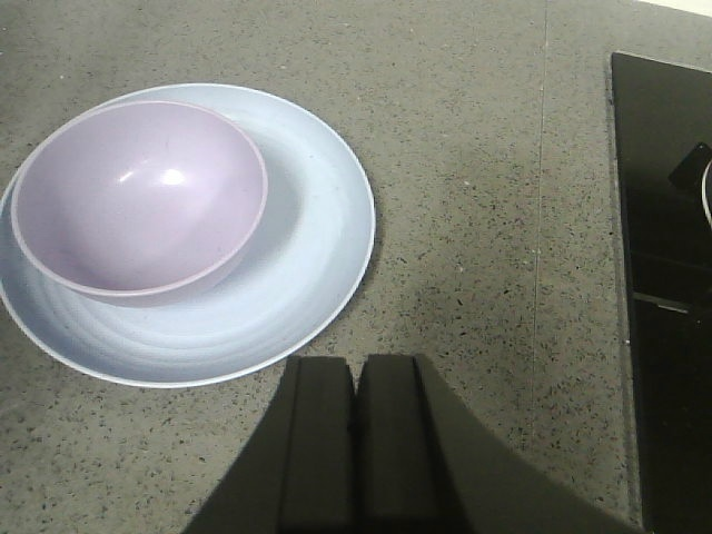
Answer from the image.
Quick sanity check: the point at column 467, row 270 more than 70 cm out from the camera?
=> no
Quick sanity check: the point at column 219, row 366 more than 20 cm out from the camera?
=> yes
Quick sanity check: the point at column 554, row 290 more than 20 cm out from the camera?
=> yes
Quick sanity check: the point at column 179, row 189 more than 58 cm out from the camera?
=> no
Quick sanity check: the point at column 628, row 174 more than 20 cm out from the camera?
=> yes
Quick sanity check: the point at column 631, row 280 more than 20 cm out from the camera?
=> yes
